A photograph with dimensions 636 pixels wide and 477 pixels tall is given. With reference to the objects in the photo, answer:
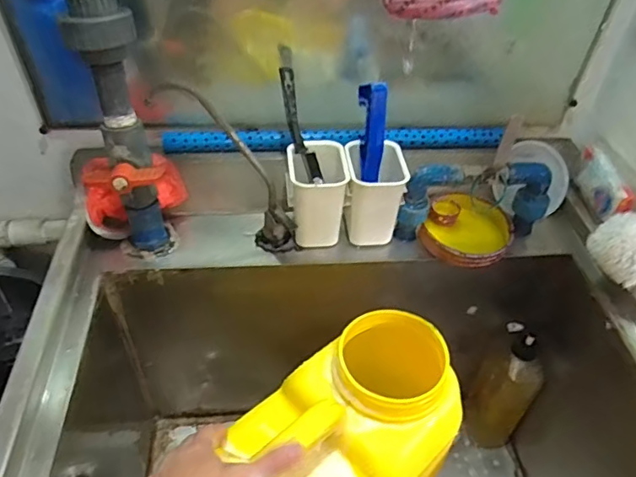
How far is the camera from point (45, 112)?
711mm

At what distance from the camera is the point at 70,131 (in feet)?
2.41

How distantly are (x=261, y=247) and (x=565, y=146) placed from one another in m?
0.47

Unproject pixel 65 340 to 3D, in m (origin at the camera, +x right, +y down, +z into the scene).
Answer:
(-0.280, 0.113, 0.591)

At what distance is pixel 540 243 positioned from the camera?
0.77 metres

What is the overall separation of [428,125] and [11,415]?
2.056 ft

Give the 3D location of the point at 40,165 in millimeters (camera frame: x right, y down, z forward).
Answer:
(-401, -106, 771)

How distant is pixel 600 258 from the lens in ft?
2.11

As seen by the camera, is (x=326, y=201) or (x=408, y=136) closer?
(x=326, y=201)

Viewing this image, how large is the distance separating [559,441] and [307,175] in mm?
614

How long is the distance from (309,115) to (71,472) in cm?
71.7

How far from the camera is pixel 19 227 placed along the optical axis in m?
0.82

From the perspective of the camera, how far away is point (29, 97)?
707 millimetres

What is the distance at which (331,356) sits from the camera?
56.6 cm

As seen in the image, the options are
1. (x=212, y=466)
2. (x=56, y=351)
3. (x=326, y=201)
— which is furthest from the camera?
(x=326, y=201)

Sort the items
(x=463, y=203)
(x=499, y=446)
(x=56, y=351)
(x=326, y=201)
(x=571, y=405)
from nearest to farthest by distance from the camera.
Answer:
(x=56, y=351), (x=326, y=201), (x=463, y=203), (x=571, y=405), (x=499, y=446)

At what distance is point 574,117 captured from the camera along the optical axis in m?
0.79

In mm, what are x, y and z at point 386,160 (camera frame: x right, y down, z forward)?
(89, -101, 690)

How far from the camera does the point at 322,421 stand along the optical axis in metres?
0.50

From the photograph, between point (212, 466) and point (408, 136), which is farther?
point (408, 136)

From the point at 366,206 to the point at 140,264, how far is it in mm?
299

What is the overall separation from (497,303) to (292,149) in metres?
0.43
